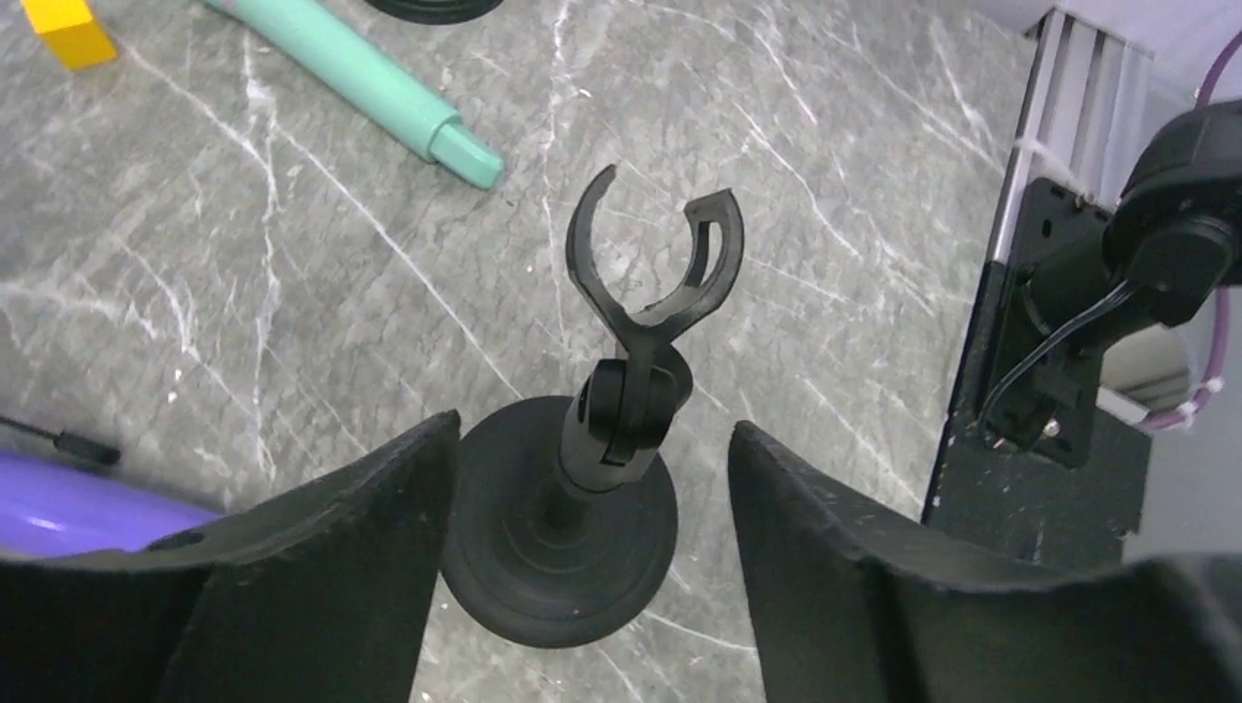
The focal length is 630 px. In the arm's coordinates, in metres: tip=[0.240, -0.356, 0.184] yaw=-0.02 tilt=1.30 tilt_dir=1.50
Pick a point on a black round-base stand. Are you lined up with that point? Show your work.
Black round-base stand: pixel (554, 567)
Going straight down, the gripper lands at: (593, 429)
Gap right in the image ≈ 0.006 m, ignoring height (the point only appears left of the landing spot because of the viewpoint)
Gap up in the image ≈ -0.018 m
Image right, in the arm's axes = (cos(yaw), sin(yaw)) = (cos(-0.02), sin(-0.02)) = (1.000, -0.020)
Image up, in the arm's axes = (-sin(yaw), cos(yaw)) = (0.020, 1.000)
Move = gap right × image right + gap up × image up = 0.006 × (1.000, -0.020) + (-0.018) × (0.020, 1.000) = (0.006, -0.018) m
Goal = tip + move = (0.240, -0.356) + (0.006, -0.018) = (0.246, -0.374) m
Distance to move = √(0.006² + (-0.018)²) = 0.019 m
Lined up (within 0.02 m)? 0.019 < 0.02, so yes
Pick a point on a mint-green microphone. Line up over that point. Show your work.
Mint-green microphone: pixel (412, 120)
Going straight down, the gripper lands at: (593, 429)
Gap right in the image ≈ -0.082 m
Gap up in the image ≈ 0.203 m
Image right, in the arm's axes = (cos(yaw), sin(yaw)) = (cos(-0.02), sin(-0.02)) = (1.000, -0.020)
Image up, in the arm's axes = (-sin(yaw), cos(yaw)) = (0.020, 1.000)
Move = gap right × image right + gap up × image up = -0.082 × (1.000, -0.020) + 0.203 × (0.020, 1.000) = (-0.078, 0.205) m
Goal = tip + move = (0.240, -0.356) + (-0.078, 0.205) = (0.162, -0.151) m
Distance to move = √((-0.078)² + 0.205²) = 0.219 m
Already lined up (within 0.02 m)? 0.219 ≥ 0.02, so no
